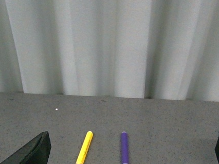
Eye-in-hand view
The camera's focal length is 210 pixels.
Range to the yellow marker at pixel (82, 154)?
1) 79.2 cm
2) 23.9 cm
3) 144.1 cm
4) 43.5 cm
Answer:
4
Determine the lateral and vertical displacement of the end effector required to align it with the yellow marker at pixel (82, 154) in the gripper's own frame.
1) left: 7.3 cm, up: 25.4 cm
2) left: 7.3 cm, down: 25.4 cm
3) right: 7.3 cm, down: 25.4 cm
4) right: 7.3 cm, up: 25.4 cm
Answer:
2
Are my fingertips within 50 cm of the purple pen at pixel (124, 156)?
1) No
2) Yes
Answer:
2
